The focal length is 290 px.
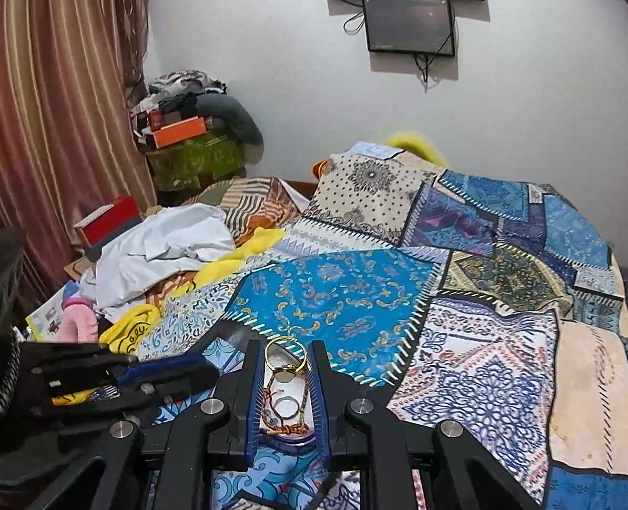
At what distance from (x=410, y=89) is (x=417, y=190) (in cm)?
89.0

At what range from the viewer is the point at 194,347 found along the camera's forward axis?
0.302 m

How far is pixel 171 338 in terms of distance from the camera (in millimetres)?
345

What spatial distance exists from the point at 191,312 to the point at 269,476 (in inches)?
9.34

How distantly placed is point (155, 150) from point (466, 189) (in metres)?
1.539

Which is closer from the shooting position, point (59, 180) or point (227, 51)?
point (59, 180)

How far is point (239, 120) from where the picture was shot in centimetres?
149.8

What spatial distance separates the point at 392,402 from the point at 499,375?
0.341 feet

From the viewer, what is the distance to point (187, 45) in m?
1.459

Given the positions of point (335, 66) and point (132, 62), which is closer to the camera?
point (335, 66)

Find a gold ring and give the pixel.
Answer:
[287, 359]

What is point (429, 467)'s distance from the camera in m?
0.060

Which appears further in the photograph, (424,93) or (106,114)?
(106,114)

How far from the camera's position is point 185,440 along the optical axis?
5.7 centimetres

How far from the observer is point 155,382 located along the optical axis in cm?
13.0

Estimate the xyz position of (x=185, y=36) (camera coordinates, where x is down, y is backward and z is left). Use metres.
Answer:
(-1.494, -1.429, 0.790)

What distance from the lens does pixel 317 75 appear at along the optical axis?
132.8cm

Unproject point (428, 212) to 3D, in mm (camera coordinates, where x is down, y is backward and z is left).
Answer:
(-96, -607, -250)
